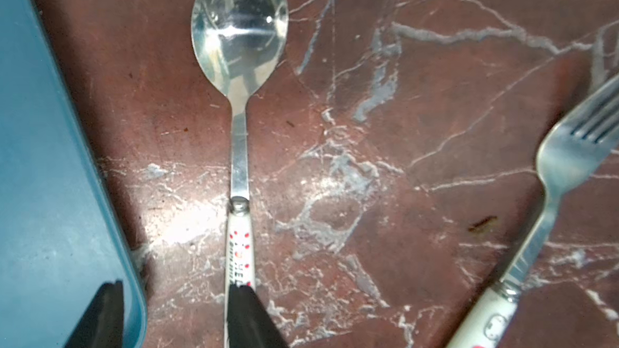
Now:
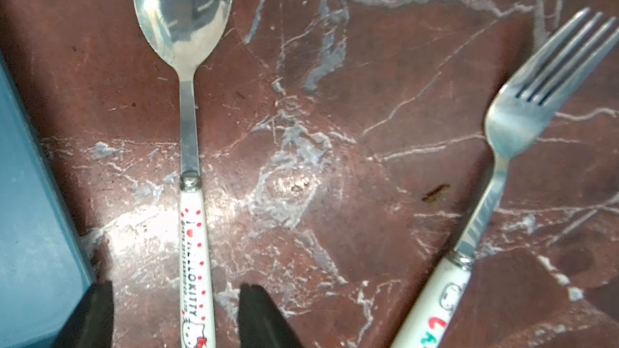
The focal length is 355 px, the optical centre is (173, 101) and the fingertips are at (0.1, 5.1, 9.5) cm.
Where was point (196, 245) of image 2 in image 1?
[243, 266]
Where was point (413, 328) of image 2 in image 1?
out of view
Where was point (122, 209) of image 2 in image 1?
[171, 227]
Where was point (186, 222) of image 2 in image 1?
[234, 243]
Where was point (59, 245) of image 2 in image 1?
[111, 259]
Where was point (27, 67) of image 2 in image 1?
[86, 92]
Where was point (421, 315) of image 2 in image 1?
[464, 342]
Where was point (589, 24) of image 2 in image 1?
out of view
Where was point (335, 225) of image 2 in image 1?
[379, 251]
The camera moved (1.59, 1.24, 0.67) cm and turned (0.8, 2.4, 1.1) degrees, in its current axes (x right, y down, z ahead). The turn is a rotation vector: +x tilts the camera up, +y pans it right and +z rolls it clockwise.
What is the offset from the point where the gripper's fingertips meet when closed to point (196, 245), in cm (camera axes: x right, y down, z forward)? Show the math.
In image 1: (243, 266)
Lens distortion: small
Corrected for the turn = (243, 266) rotated by (-0.8, -2.4, -1.1) degrees = (231, 270)
Shift in x = 231 − 196 = 35 px
Pixels from centre = 231 − 173 = 58 px
Depth = (focal length × move right − pixels from centre × move ahead) / shift = (355 × 1.59 − 58 × 0.67) / 35 = (564.45 − 38.86) / 35 = 525.59 / 35 = 15.0 cm
Right of the camera ≈ 1.0 cm
Down from the camera ≈ 5.7 cm
Offset = (right, down, depth) − fingertips = (1.0, 5.7, 15.0) − (0.1, 5.1, 9.5) = (0.9, 0.6, 5.5) cm
Would closing now pinch that exact spot? no
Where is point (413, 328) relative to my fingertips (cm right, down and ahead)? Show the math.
In image 1: out of view, so can't triangulate
Depth by eye ≈ 15.4 cm
Right of the camera ≈ 10.5 cm
Down from the camera ≈ 9.2 cm
Offset = (right, down, depth) − fingertips = (10.5, 9.2, 15.4) − (0.1, 5.1, 9.5) = (10.4, 4.1, 5.9) cm
Would closing now pinch that exact spot? no
